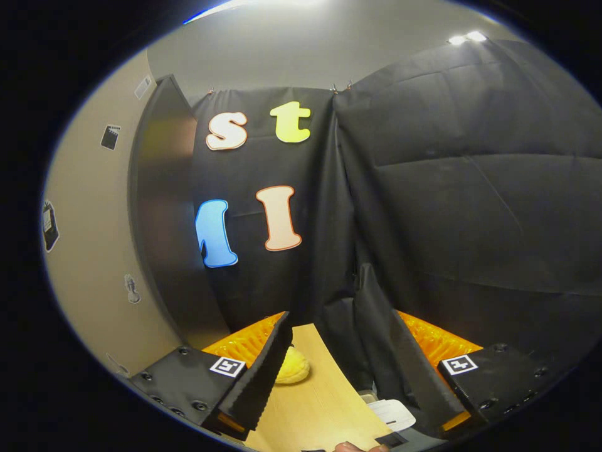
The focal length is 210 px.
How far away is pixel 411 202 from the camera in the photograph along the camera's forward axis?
555 mm

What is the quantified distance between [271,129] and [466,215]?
0.892 meters

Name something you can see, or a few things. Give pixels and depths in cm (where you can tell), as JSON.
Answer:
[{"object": "yellow soft ball", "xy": [293, 371], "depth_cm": 45.5}, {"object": "wooden table", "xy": [320, 408]}]

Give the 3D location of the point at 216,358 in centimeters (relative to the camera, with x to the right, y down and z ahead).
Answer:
(-4.7, 7.2, 7.3)

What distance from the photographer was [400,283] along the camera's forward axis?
0.624m

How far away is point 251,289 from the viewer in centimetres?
85.9

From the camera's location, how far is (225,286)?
2.685 ft

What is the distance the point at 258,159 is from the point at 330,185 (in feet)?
1.170

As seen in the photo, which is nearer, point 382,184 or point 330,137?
point 382,184

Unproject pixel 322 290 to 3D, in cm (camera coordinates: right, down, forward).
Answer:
(9.6, 35.7, 92.8)

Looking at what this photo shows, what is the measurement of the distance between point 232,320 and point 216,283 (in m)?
0.224

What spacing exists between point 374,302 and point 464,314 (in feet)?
1.361

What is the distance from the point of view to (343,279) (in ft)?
2.897

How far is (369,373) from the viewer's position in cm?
76.9

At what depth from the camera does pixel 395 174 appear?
0.601 m

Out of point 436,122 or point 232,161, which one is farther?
point 232,161

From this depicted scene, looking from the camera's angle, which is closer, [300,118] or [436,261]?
[436,261]

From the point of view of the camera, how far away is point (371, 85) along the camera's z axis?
63.4 cm
